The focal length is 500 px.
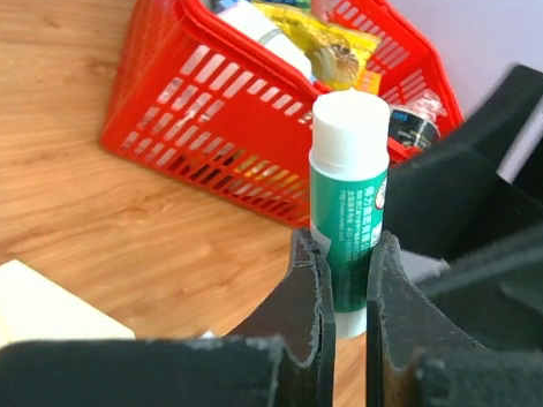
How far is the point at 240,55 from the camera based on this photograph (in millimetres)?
433

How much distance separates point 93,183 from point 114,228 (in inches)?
2.13

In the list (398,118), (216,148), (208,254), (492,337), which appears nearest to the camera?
(492,337)

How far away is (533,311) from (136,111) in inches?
17.43

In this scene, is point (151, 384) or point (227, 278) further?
point (227, 278)

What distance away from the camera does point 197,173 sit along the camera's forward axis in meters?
0.620

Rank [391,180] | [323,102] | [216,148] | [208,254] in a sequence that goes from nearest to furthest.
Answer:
[323,102] < [391,180] < [216,148] < [208,254]

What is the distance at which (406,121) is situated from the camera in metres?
0.655

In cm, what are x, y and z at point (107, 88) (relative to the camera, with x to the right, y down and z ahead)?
(-19.4, -14.0, 63.7)

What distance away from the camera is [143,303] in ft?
1.743

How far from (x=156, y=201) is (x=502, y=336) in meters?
0.487

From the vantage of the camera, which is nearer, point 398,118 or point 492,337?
point 492,337

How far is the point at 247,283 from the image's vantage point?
2.059 feet

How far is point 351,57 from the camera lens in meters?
0.639

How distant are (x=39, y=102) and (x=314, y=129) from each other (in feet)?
1.732

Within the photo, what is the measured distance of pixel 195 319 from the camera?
0.559 meters

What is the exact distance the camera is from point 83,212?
0.537 metres

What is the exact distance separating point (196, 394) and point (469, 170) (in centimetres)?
20.4

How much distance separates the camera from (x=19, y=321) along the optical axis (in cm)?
45.3

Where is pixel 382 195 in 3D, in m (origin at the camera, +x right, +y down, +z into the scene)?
(0.028, -0.002, 0.122)

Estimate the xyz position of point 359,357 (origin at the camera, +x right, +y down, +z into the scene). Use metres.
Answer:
(0.015, 0.026, 0.083)

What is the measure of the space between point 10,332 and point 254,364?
47.1 cm
